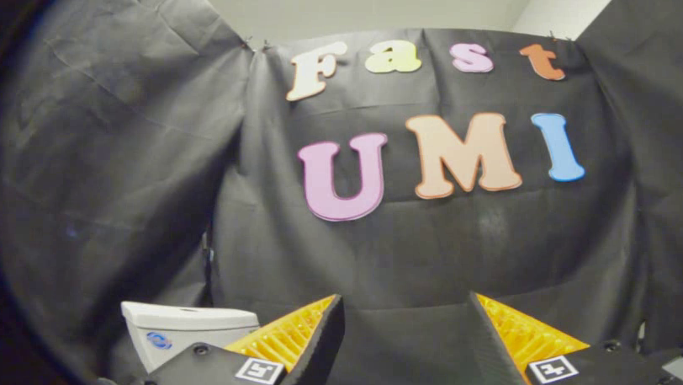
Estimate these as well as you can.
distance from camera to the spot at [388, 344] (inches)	25.2
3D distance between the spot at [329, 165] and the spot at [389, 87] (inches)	15.6
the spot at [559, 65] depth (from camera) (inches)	33.1
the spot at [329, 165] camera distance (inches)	35.2
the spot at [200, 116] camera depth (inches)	35.7
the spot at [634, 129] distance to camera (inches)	24.1
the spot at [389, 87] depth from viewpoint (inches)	36.6
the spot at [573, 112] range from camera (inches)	29.3
